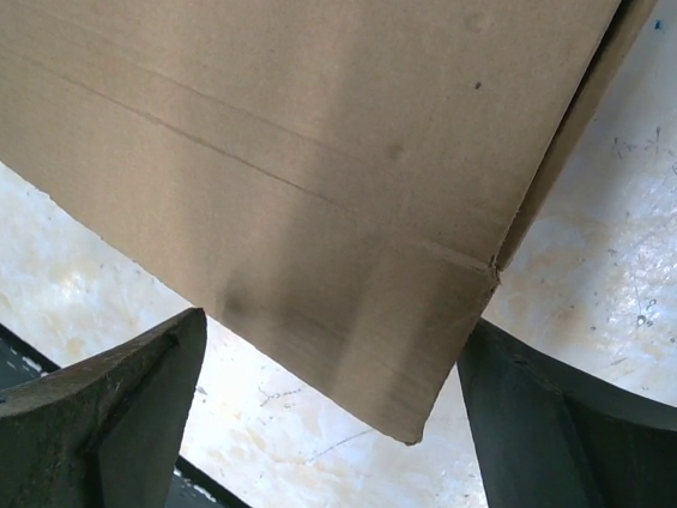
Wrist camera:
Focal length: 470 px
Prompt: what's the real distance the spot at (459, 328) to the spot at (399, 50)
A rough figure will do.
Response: 71 mm

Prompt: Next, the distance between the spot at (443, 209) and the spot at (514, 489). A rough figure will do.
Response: 65 mm

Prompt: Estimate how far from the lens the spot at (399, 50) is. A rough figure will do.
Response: 109 mm

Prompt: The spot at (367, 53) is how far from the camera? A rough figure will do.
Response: 111 mm

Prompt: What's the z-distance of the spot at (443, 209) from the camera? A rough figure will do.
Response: 116 mm

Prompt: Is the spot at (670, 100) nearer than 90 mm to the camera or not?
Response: no

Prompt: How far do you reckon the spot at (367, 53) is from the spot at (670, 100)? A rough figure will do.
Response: 98 mm

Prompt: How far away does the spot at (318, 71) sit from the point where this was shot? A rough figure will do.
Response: 117 mm

